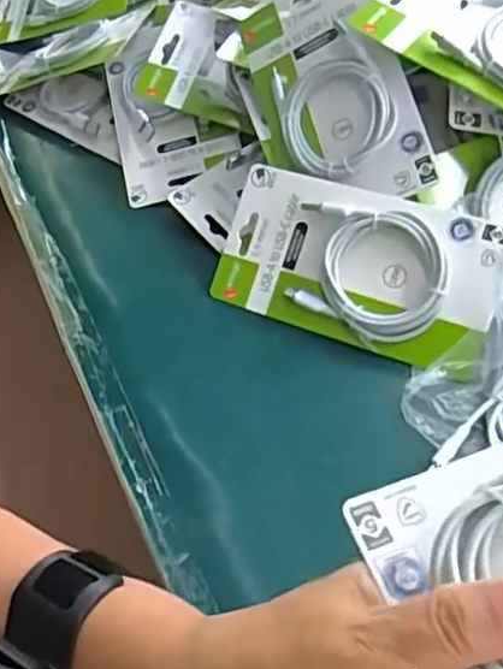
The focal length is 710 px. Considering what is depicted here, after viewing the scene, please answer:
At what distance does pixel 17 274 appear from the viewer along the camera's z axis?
1.747m

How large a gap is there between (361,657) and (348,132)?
0.354m

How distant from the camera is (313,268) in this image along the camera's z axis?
1.603 feet

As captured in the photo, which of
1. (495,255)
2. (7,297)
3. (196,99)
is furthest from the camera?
(7,297)

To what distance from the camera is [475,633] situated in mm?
228

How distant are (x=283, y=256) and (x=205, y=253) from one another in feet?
0.227

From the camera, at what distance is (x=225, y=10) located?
0.588 metres

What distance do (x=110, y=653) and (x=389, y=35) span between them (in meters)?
0.404

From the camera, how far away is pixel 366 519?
275mm

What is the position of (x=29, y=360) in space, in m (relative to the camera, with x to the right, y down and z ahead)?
(-0.591, 0.067, 1.836)

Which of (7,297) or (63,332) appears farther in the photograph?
(7,297)

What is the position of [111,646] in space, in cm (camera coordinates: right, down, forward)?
(-5.3, 11.5, 26.6)

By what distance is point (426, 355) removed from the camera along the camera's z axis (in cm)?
46.3

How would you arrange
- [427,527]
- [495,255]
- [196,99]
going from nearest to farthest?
[427,527] → [495,255] → [196,99]

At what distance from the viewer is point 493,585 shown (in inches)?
9.29

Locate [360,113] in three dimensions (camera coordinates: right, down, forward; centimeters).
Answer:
(7.3, -15.1, 48.7)

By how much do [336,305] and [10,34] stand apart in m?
0.535

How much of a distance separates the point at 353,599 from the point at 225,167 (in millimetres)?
382

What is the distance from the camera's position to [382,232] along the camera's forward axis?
0.472 metres

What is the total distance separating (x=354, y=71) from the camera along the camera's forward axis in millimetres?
482

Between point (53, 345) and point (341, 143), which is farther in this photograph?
point (53, 345)

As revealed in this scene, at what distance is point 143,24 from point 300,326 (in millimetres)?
360

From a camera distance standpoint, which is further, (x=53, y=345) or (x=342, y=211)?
(x=53, y=345)
